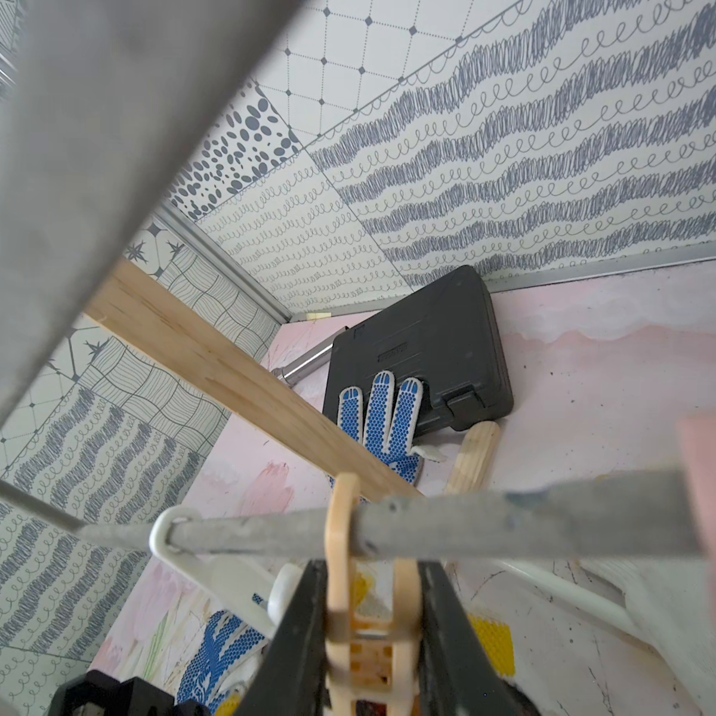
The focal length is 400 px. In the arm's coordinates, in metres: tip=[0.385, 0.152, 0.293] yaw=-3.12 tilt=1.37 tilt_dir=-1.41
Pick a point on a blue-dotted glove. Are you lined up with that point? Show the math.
Blue-dotted glove: at (390, 443)
Spot straight below the gripper: (369, 578)
Gap right in the picture ≈ -0.129 m, after correcting for the viewing angle (in raw pixels, the point is right of the landing spot)
Gap up in the picture ≈ 0.233 m
Picture right, in the arm's axes = (cos(yaw), sin(yaw)) = (cos(-3.12), sin(-3.12)) = (-1.000, -0.022)
Picture up, in the arm's axes = (-sin(yaw), cos(yaw)) = (0.022, -1.000)
Move = gap right × picture right + gap up × picture up = -0.129 × (-1.000, -0.022) + 0.233 × (0.022, -1.000) = (0.134, -0.230) m
New position = tip + move = (0.385, 0.152) + (0.134, -0.230) = (0.519, -0.078) m
Distance to move = √(0.134² + (-0.230)²) = 0.266 m
Lined up (within 0.02 m)? 0.266 ≥ 0.02, so no
